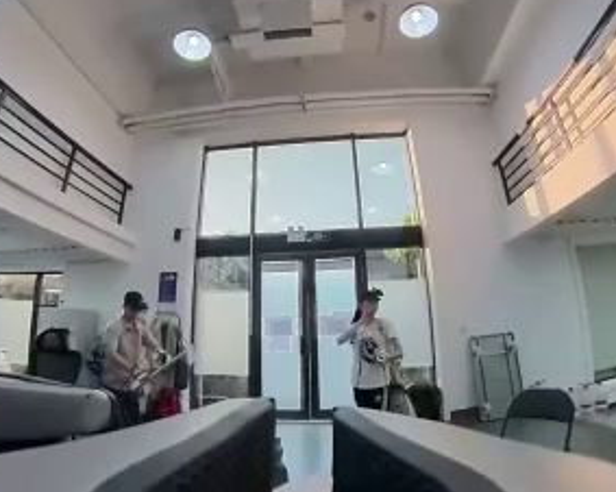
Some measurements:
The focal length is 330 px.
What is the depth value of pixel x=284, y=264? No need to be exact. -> Approximately 4.60 m.
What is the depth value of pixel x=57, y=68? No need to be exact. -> Approximately 3.30 m.
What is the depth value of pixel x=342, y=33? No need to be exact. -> Approximately 3.77 m.
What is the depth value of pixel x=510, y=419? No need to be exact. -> Approximately 1.67 m.
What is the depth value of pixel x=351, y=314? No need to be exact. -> Approximately 4.36 m.
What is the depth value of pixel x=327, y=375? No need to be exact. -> Approximately 4.17 m.
